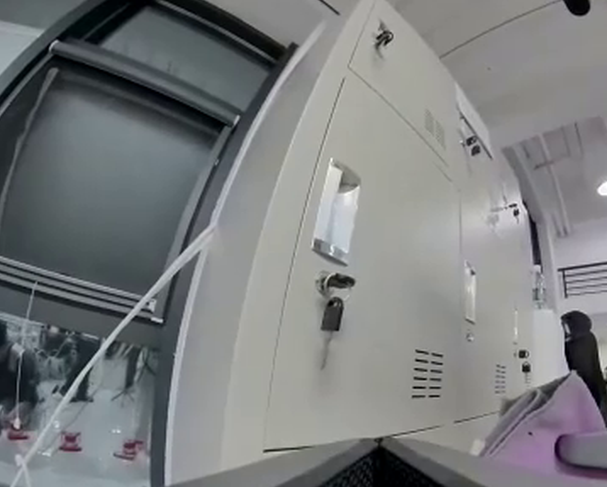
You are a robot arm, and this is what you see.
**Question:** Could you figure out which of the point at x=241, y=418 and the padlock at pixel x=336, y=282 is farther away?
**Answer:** padlock at pixel x=336, y=282

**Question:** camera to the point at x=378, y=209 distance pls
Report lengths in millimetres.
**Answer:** 297

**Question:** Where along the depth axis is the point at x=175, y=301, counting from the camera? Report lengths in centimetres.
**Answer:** 78.6

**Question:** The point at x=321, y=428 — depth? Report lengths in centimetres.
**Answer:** 18.1

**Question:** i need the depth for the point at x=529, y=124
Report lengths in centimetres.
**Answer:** 127.6

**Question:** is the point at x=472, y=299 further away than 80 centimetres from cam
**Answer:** Nope.

